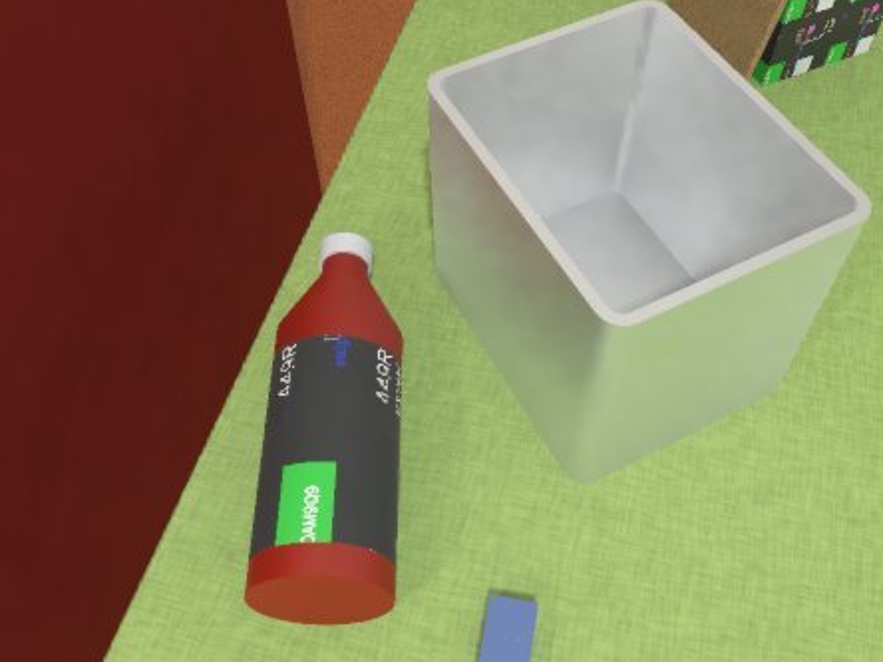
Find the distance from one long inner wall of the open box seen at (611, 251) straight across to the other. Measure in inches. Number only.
5.0
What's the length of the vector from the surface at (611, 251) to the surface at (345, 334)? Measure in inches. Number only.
7.6
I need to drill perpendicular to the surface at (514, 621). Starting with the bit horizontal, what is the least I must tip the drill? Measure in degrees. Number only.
90
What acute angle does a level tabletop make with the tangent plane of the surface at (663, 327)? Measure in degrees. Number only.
90
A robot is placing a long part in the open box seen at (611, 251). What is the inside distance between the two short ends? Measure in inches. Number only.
6.4
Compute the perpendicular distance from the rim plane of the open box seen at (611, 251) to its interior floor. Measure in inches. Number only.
5.4
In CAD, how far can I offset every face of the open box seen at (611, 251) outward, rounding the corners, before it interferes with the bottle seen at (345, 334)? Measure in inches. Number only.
1.4
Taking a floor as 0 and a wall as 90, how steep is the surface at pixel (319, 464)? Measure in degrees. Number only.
0
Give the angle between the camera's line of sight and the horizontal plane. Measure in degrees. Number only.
55
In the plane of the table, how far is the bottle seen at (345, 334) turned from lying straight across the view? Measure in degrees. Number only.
90
